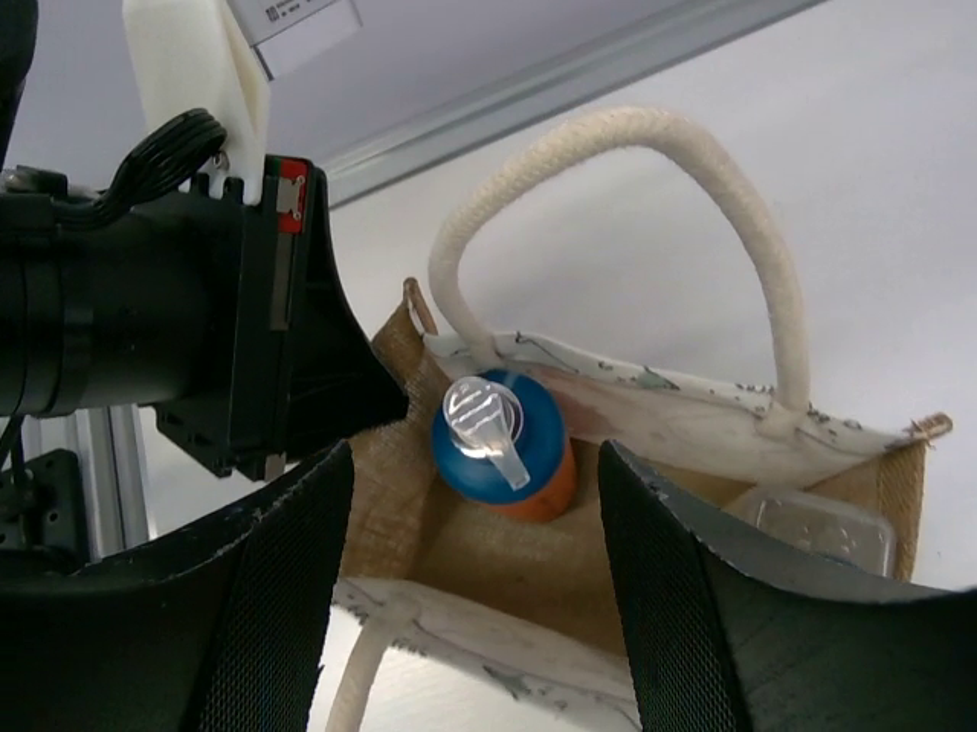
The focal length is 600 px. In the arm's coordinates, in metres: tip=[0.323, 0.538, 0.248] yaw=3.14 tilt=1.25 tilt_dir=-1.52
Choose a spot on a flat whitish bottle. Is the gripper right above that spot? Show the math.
Flat whitish bottle: pixel (809, 526)
Where the gripper would land: (513, 510)
Gap right in the picture ≈ 0.100 m
Gap up in the picture ≈ -0.012 m
Picture right, in the arm's axes = (cos(yaw), sin(yaw)) = (cos(3.14), sin(3.14)) = (-1.000, 0.002)
Picture up, in the arm's axes = (-sin(yaw), cos(yaw)) = (-0.002, -1.000)
Move = gap right · picture right + gap up · picture up = 0.100 · (-1.000, 0.002) + (-0.012) · (-0.002, -1.000) = (-0.100, 0.012) m
New position = tip + move = (0.323, 0.538) + (-0.100, 0.012) = (0.223, 0.550) m
Length of the move = √((-0.100)² + 0.012²) = 0.101 m
Lined up (within 0.02 m)? 0.101 ≥ 0.02, so no
